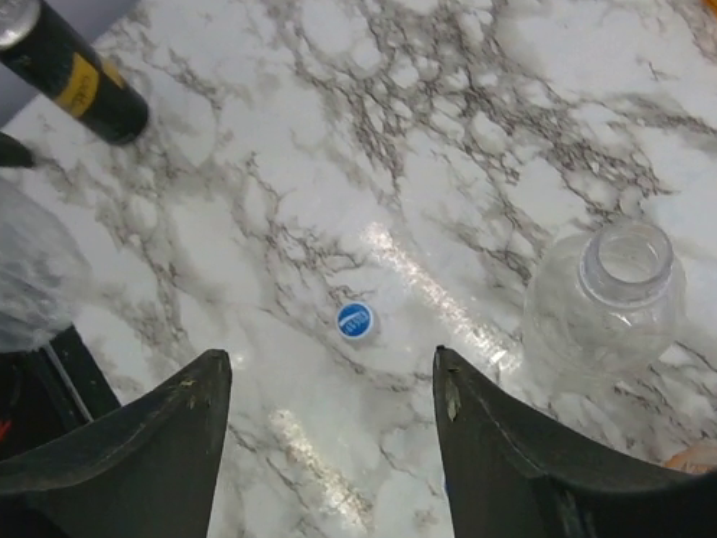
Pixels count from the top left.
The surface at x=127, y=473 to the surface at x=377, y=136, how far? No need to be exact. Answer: Close to 418 mm.
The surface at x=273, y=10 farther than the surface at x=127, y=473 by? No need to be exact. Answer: Approximately 462 mm.
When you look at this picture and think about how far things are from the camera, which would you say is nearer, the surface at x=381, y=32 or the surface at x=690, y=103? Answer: The surface at x=690, y=103 is nearer the lens.
